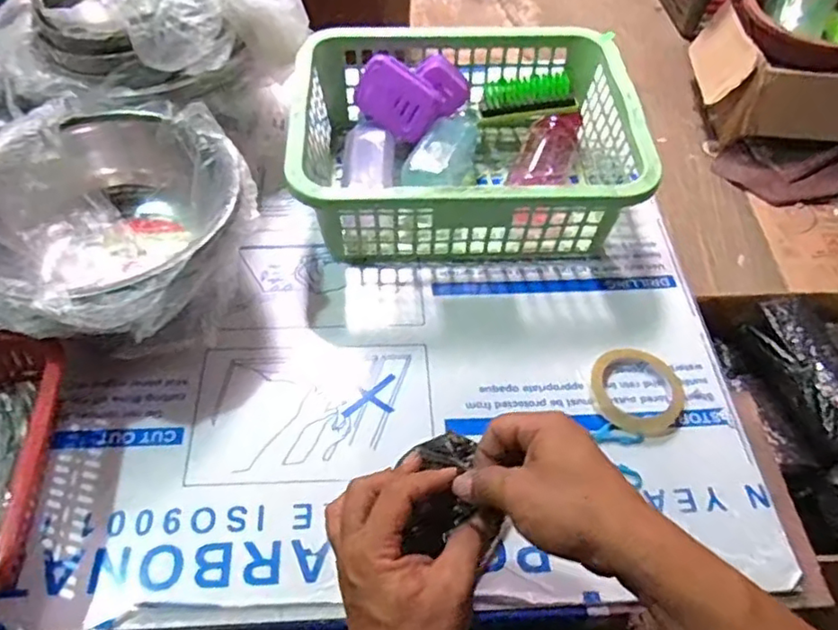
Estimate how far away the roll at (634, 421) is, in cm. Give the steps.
Edge pixels: (590, 393), (685, 393)
Physical size ~ 10.3 cm
Apparent size = 685 - 590 = 95 px
Focal length ~ 630 px
Depth = focal length * physical size / apparent size = 630 * 10.3 / 95 = 68.3 cm
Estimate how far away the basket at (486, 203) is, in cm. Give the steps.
Edge pixels: (283, 165), (661, 160)
Physical size ~ 47.2 cm
Apparent size = sqrt((661 - 283)**2 + (165 - 160)**2) = 378 px
Depth = focal length * physical size / apparent size = 630 * 47.2 / 378 = 78.7 cm
